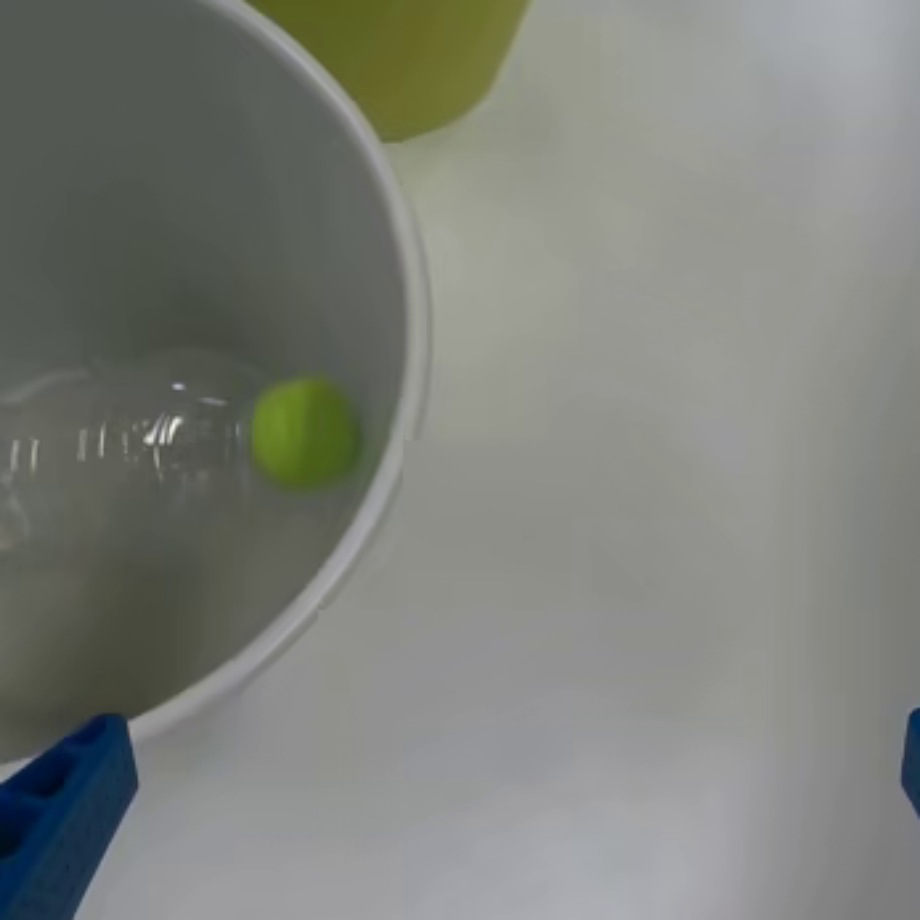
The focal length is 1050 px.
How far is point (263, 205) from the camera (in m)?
0.32
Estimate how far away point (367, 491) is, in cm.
23.1
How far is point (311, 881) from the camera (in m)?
0.41
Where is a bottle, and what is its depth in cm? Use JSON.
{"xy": [86, 460], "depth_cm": 44.3}
